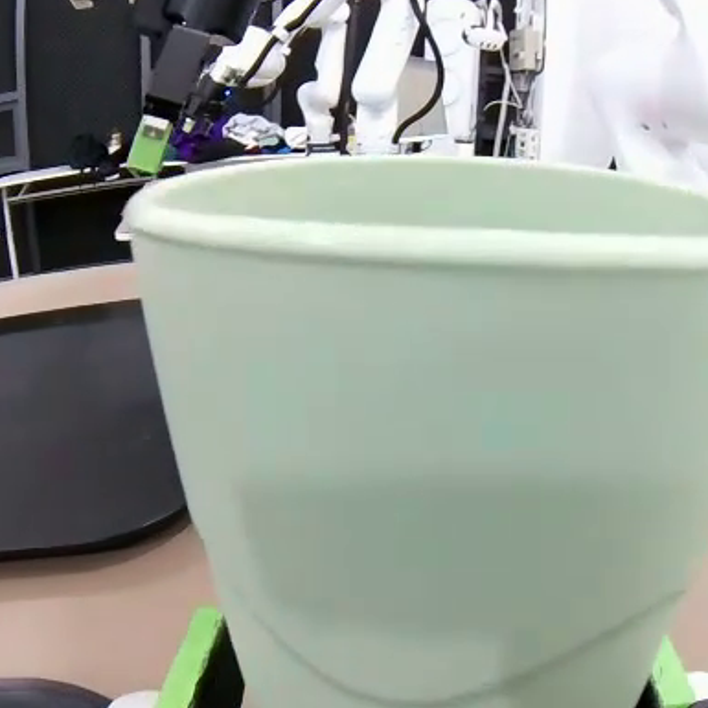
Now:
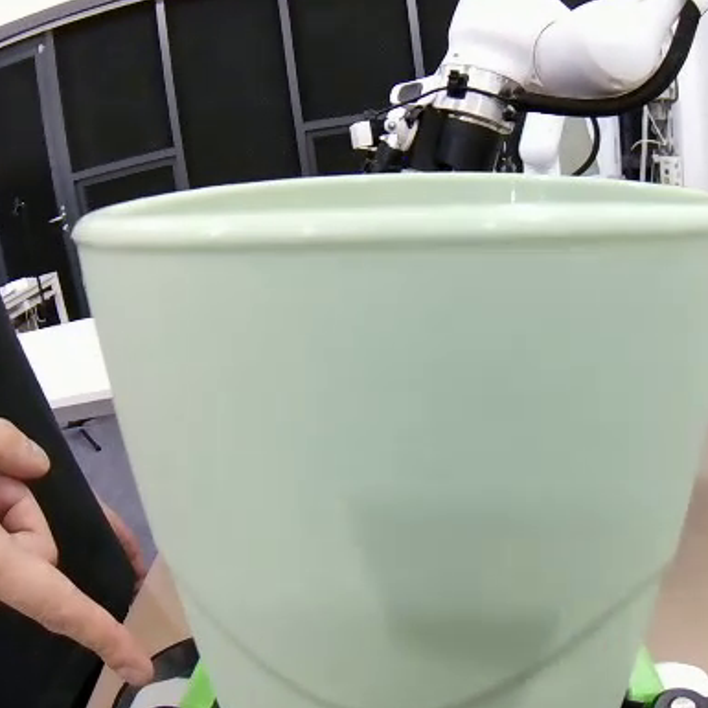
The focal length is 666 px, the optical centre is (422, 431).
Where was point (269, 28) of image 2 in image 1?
out of view
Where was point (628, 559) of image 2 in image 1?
on the gripper
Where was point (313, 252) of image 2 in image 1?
moved
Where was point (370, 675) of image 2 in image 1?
moved
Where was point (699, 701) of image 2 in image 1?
on the gripper
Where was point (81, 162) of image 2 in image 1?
out of view
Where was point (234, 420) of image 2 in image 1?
moved
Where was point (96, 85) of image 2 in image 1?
out of view
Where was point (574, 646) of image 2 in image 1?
on the gripper
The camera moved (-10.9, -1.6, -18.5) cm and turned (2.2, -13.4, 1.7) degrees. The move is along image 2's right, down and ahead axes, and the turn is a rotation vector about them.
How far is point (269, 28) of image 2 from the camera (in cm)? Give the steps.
Match in image 1: out of view, so can't triangulate
Depth ~ 387.3 cm
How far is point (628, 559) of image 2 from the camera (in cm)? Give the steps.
Match in image 1: it moves with the camera, so can't triangulate
Depth ~ 7.0 cm
